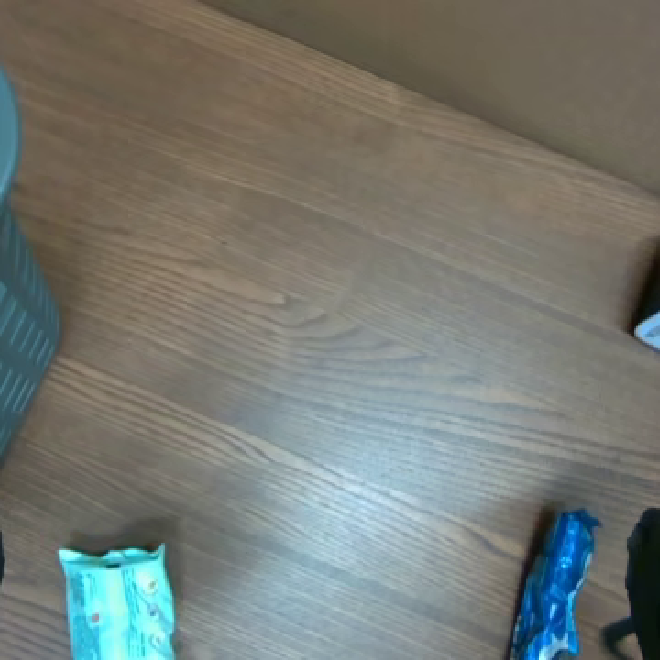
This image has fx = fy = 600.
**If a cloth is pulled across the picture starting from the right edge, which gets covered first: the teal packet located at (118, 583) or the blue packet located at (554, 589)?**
the blue packet

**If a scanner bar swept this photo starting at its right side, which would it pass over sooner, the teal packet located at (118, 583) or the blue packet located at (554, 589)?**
the blue packet

